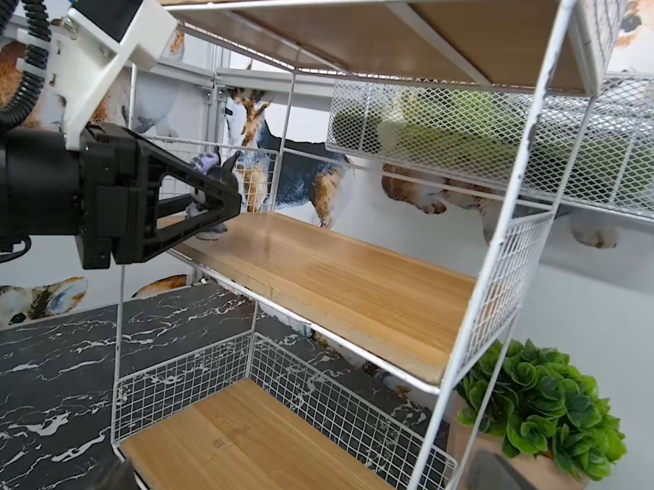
[request] depth of point 520,357
Measure in inches.
[reply] 15.3 inches
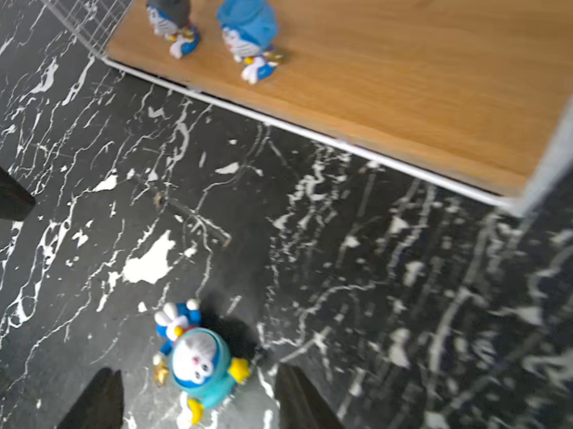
[request] depth of point 283,176
Measure in inches.
[reply] 7.9 inches
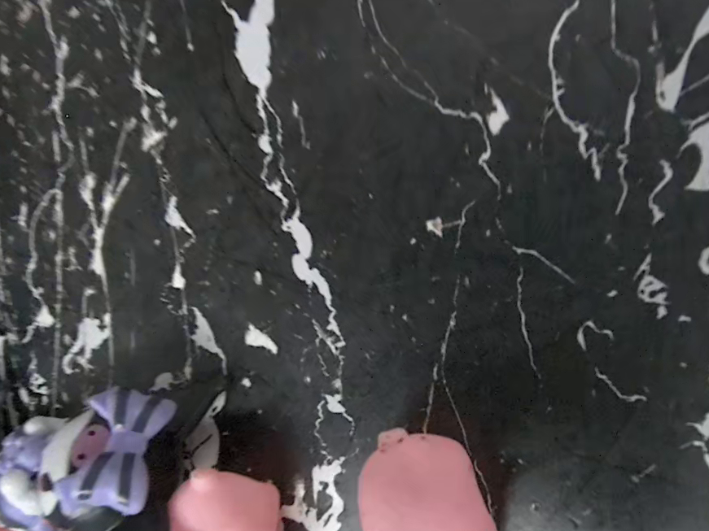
[request] depth of point 486,344
Measure in inches.
[reply] 5.5 inches
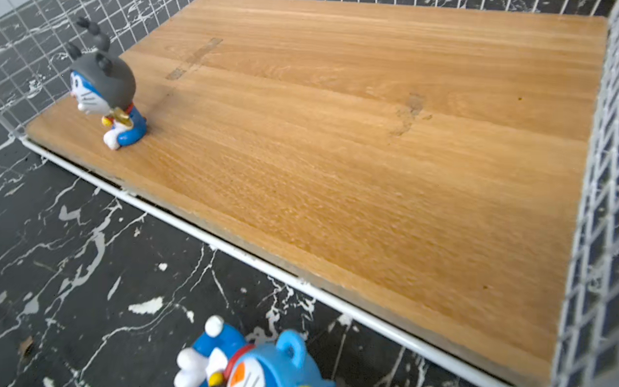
[request] depth of point 537,152
Measure in inches.
[reply] 5.5 inches
